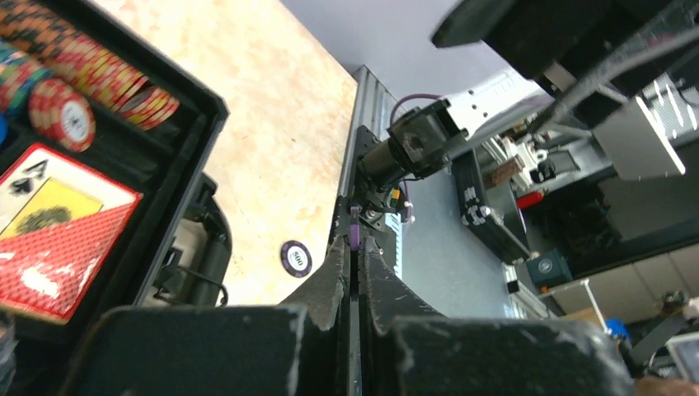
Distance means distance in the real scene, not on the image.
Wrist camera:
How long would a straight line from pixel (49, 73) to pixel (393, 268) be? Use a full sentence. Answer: Pixel (393, 268) lies at a distance from pixel (49, 73) of about 40.3 centimeters.
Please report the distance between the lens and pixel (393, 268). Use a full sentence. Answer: The distance between the lens and pixel (393, 268) is 49.0 centimeters.
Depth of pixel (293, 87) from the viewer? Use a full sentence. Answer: From where the picture was taken, pixel (293, 87) is about 51.4 centimeters away.
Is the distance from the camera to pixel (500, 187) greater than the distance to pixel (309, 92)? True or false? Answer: True.
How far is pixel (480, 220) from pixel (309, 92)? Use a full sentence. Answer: Taking depth into account, pixel (480, 220) and pixel (309, 92) are 43.5 centimeters apart.
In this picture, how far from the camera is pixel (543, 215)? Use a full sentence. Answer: In camera coordinates, pixel (543, 215) has a depth of 519.9 centimeters.
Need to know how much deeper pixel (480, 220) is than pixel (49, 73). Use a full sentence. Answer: The distance from the camera to pixel (480, 220) minus the distance to pixel (49, 73) comes out to 51.3 centimeters.
